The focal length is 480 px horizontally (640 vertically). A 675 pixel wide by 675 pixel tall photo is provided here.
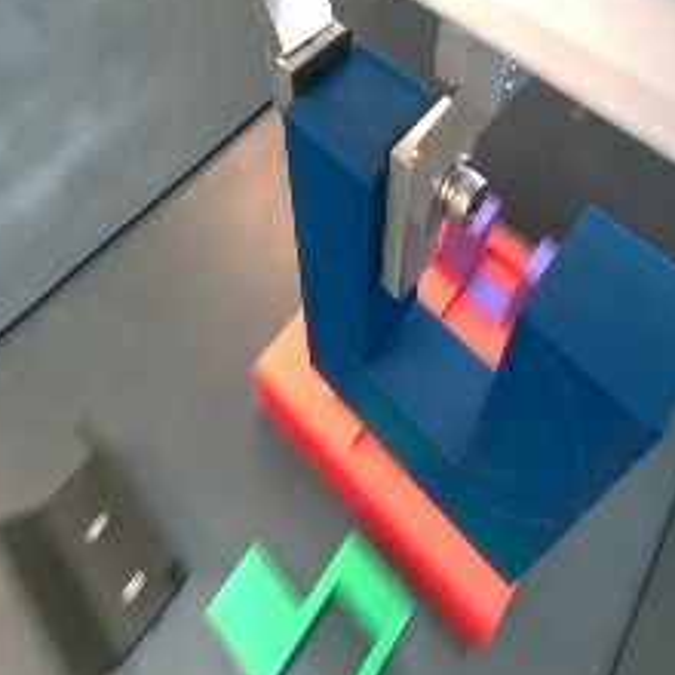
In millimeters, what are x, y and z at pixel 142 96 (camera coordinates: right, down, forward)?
(-214, -199, 517)

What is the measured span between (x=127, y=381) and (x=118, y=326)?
5.0 cm

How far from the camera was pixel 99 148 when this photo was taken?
1.633ft

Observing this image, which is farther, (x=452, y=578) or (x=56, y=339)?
(x=56, y=339)

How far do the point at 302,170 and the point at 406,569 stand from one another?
31.4 centimetres

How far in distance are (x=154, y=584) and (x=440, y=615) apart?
22.1 cm

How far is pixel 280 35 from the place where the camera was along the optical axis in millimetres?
119

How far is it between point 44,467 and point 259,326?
0.209m

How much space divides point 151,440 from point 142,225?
0.194 m

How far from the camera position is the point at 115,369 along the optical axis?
450 mm

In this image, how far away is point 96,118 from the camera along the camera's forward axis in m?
0.495

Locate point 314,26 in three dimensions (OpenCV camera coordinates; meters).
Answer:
(-0.006, -0.062, 0.124)

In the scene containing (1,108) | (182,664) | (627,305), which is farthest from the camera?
(1,108)

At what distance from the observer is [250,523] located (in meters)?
0.398

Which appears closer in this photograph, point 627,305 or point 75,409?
point 627,305

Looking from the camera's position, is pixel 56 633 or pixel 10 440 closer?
pixel 56 633

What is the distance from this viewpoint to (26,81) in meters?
0.461

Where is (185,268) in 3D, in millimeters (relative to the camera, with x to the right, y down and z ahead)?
(-159, -54, 498)

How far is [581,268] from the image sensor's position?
0.097 m

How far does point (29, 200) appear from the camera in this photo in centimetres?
46.8

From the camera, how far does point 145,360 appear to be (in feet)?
1.493

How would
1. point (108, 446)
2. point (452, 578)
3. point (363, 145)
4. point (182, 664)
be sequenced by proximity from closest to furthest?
point (363, 145) → point (452, 578) → point (182, 664) → point (108, 446)

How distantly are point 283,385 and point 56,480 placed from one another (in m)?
0.208
